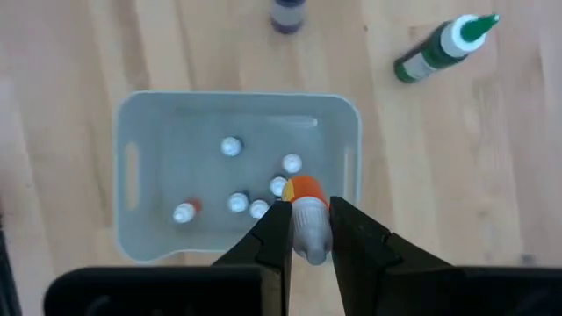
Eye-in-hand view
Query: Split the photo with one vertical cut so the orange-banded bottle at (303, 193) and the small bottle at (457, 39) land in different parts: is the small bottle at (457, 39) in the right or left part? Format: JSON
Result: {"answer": "right"}
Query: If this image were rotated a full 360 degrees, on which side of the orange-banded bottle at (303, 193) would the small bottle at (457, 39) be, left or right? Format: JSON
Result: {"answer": "right"}
